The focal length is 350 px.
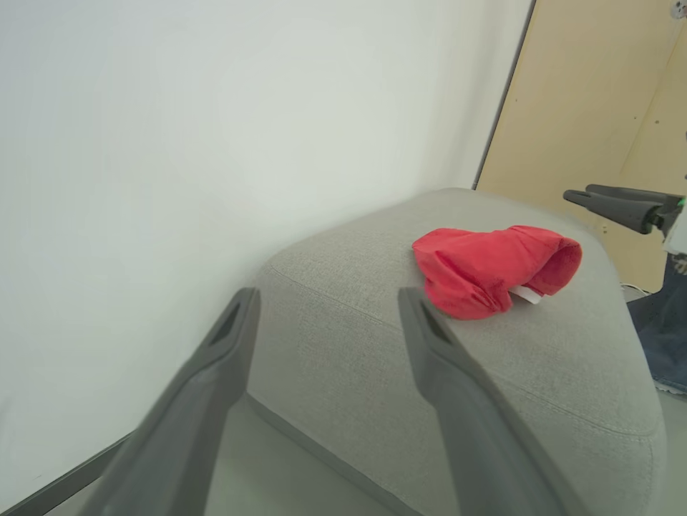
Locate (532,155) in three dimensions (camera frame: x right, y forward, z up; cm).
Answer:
(82.0, 152.9, 44.5)

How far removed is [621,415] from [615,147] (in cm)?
147.7

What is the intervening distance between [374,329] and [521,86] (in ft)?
4.977

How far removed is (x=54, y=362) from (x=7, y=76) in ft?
1.006

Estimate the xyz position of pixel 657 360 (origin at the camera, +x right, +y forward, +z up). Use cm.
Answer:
(79.5, 84.9, -25.7)

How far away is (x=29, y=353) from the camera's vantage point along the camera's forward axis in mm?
364

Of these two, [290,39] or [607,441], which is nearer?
[607,441]

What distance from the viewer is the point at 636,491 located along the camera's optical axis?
1.012 feet

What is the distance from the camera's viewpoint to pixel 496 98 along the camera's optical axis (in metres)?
1.410

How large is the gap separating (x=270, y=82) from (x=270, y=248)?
27.1 cm

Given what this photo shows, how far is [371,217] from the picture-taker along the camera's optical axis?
0.704 metres

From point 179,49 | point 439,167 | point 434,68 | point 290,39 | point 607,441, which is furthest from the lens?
point 439,167

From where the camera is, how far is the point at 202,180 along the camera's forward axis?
474mm

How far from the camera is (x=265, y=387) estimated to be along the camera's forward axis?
492 millimetres

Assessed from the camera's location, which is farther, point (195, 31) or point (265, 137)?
point (265, 137)

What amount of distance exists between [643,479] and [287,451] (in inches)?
18.63

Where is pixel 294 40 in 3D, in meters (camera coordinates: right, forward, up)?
(-0.071, 0.511, 0.315)

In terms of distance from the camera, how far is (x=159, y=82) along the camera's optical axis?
1.259ft

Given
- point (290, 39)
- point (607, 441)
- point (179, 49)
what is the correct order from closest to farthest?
point (607, 441), point (179, 49), point (290, 39)

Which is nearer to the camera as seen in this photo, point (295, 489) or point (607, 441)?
point (607, 441)

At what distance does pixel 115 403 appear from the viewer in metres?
0.483

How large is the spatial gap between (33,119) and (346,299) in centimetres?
36.5

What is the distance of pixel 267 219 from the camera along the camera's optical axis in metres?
0.604
